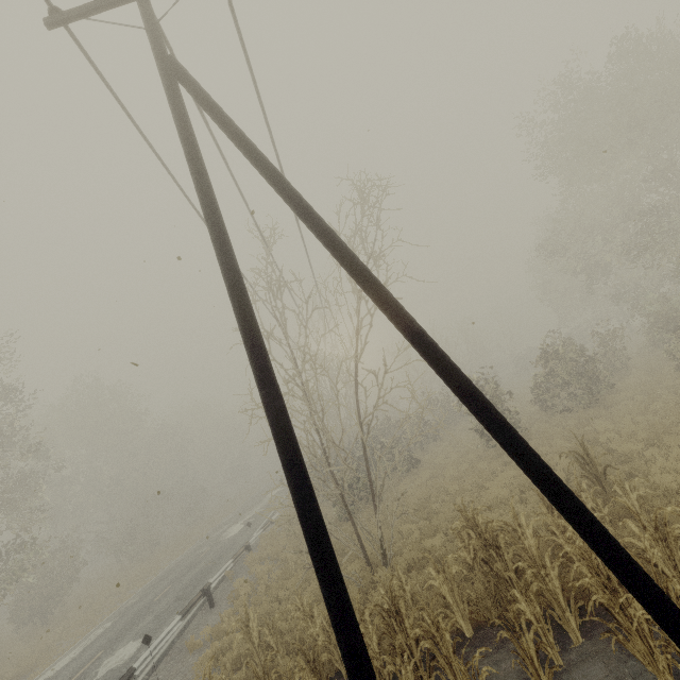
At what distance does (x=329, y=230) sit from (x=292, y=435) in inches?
102

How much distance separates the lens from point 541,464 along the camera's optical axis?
3.69 meters

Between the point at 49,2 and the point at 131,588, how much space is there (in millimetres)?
29277

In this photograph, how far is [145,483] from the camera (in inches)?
1276

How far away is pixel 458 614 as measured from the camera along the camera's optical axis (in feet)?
21.7

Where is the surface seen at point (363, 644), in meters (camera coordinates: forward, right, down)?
(3.51, 0.25, 3.14)

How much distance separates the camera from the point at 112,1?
5191mm

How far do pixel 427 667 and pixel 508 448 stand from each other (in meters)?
4.92

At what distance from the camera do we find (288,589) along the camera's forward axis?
38.7 ft

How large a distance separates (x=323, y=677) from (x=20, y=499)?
77.4 feet

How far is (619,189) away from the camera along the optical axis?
24.1 meters

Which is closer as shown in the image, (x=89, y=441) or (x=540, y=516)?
(x=540, y=516)

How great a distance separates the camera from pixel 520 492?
11570mm

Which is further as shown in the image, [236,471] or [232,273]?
[236,471]

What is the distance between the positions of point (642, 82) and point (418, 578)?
2509cm

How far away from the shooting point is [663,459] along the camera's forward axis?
28.2 feet

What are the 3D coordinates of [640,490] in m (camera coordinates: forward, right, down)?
(7.12, 6.29, 3.15)

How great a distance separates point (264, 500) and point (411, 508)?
23280mm

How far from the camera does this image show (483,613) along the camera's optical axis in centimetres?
699

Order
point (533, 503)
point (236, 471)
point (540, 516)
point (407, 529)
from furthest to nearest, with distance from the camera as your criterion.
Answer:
point (236, 471) → point (407, 529) → point (533, 503) → point (540, 516)

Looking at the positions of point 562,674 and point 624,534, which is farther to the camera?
point 624,534

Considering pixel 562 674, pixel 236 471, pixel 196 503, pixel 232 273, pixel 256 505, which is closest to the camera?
pixel 232 273

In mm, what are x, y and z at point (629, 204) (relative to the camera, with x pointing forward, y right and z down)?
(22484, 19147, -8959)
